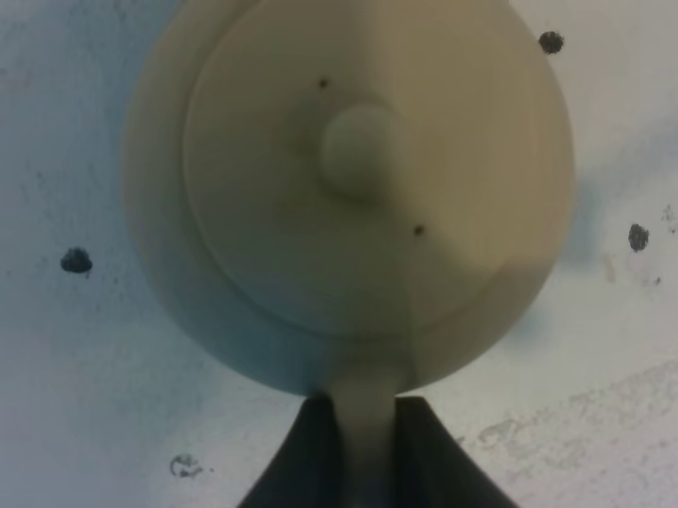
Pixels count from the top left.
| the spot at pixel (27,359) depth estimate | 18.2 cm |
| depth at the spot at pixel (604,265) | 17.7 cm |
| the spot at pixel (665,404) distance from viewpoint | 18.1 cm |
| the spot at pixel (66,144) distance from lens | 17.6 cm |
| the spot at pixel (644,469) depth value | 18.3 cm |
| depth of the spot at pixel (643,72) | 17.2 cm |
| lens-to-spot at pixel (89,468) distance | 18.5 cm |
